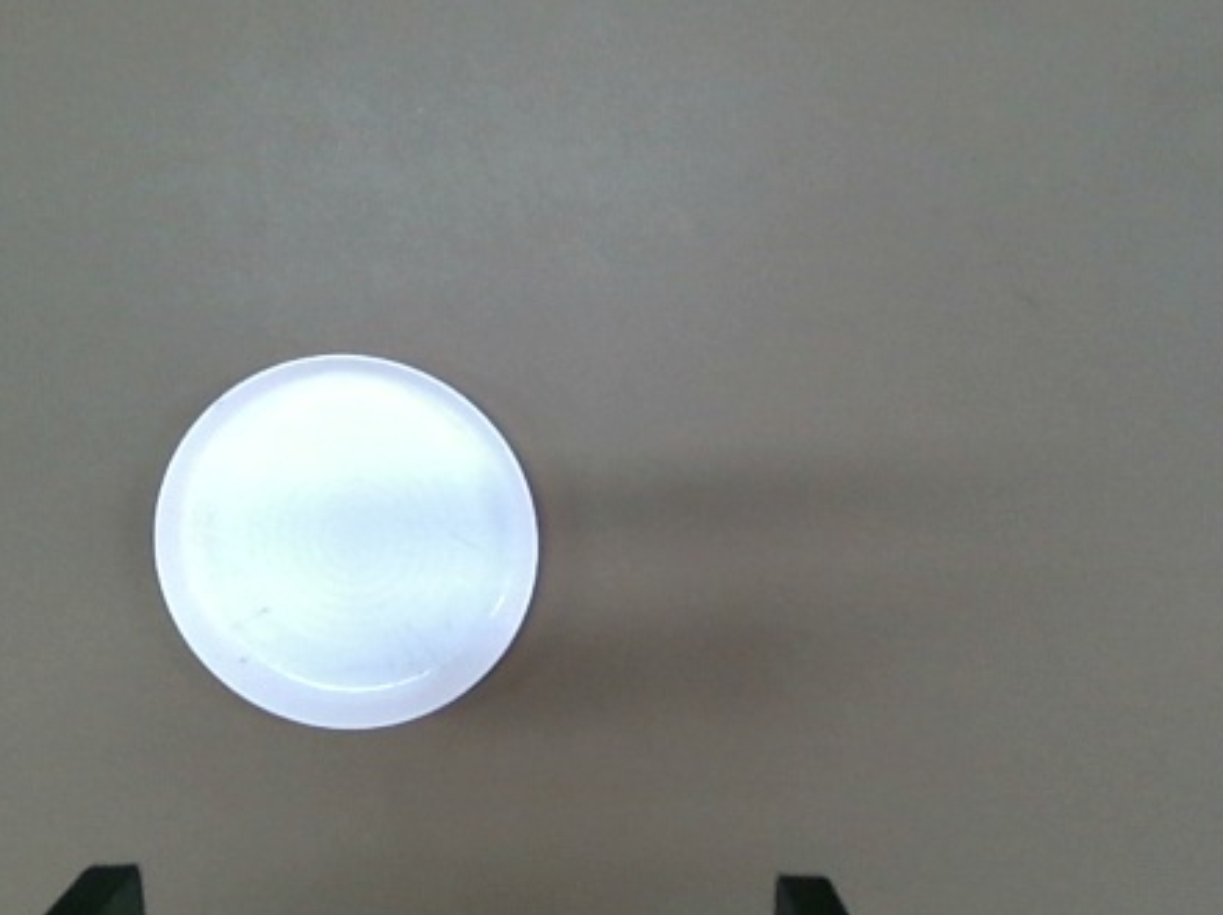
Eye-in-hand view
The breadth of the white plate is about 19 cm.
